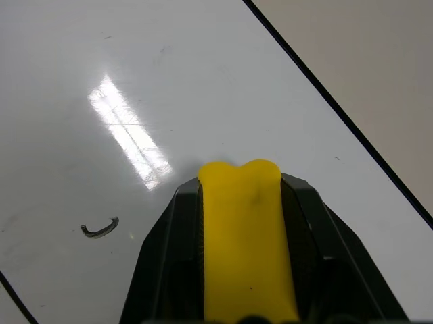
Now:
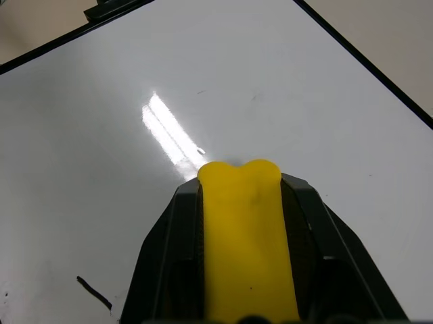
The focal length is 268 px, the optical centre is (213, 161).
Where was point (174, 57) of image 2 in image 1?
out of view
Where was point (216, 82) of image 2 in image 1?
[125, 29]
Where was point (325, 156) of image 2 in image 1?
[226, 109]
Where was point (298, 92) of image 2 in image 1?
[207, 49]
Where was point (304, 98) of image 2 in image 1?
[213, 55]
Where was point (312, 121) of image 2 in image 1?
[218, 77]
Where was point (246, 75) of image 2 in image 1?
[158, 26]
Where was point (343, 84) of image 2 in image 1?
[251, 46]
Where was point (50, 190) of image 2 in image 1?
out of view
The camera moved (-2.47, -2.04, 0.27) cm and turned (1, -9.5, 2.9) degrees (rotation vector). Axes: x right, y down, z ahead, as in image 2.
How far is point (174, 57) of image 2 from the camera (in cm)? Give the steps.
In image 1: out of view, so can't triangulate
Depth by eye: about 13.4 cm
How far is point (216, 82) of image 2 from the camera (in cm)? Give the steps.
In image 1: (125, 29)
Lens distortion: small
Without the rotation = (125, 29) rotated by (-1, 9.5, -2.9) degrees = (167, 43)
Disparity in x = 167 - 216 = -49 px
Pixels from centre = 167 - 213 = -46 px
Depth = (focal length * move right - pixels from centre * move ahead) / disparity = (268 * (-2.47) - (-46) * 0.27) / (-49) = (-661.96 - (-12.42)) / (-49) = -649.54 / (-49) = 13.3 cm
